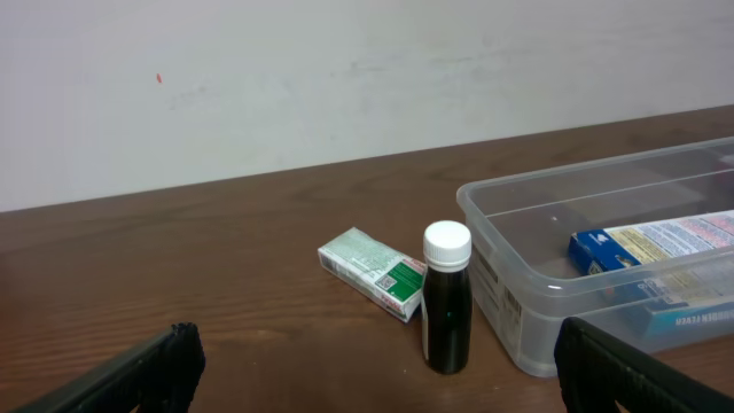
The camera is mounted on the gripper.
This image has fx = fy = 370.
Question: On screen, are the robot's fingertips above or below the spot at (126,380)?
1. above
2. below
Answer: 1

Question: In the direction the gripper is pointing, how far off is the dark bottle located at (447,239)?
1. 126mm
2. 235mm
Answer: 1

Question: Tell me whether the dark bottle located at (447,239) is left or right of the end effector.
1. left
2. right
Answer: 2

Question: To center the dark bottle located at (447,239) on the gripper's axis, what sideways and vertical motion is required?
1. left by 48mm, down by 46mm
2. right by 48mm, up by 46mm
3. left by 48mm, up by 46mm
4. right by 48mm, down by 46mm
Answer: 4

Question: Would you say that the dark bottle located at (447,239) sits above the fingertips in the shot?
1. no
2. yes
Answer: 2

